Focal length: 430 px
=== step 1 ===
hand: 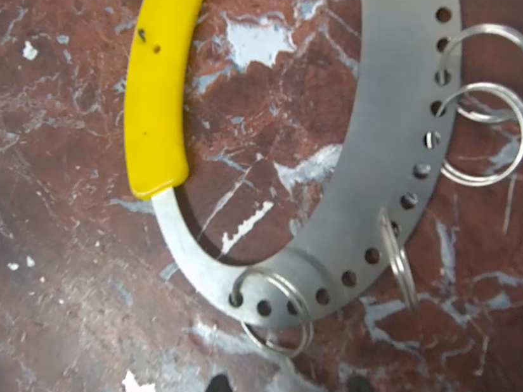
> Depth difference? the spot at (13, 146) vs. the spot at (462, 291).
0.034 m.
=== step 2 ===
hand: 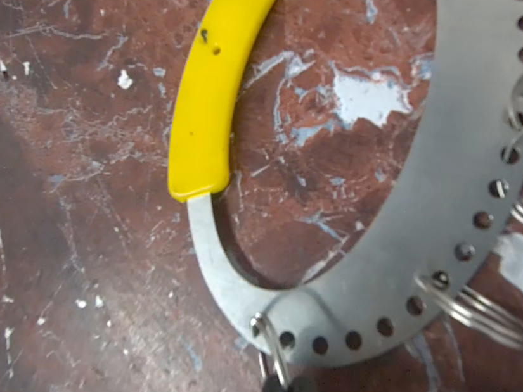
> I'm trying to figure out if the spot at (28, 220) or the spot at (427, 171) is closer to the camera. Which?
The spot at (427, 171).
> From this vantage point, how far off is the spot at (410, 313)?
0.103 m.
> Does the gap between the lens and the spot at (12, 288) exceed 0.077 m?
Yes.
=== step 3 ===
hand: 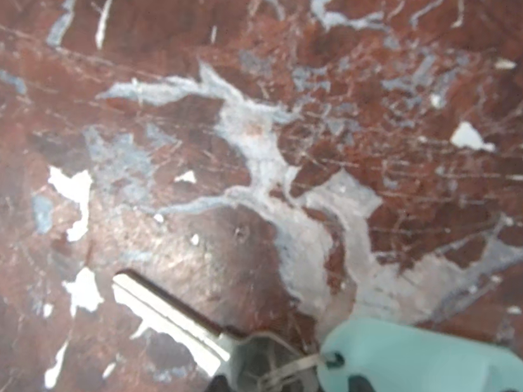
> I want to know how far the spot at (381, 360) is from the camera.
0.100 m.
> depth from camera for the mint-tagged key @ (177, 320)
0.107 m.
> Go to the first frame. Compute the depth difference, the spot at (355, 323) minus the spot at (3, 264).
-0.027 m.
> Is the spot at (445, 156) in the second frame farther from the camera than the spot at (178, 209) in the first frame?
No.
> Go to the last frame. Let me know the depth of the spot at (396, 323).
0.099 m.
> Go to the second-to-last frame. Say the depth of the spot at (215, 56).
0.123 m.
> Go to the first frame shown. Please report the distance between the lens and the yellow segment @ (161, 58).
0.126 m.
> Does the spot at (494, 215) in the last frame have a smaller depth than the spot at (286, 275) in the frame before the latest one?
Yes.
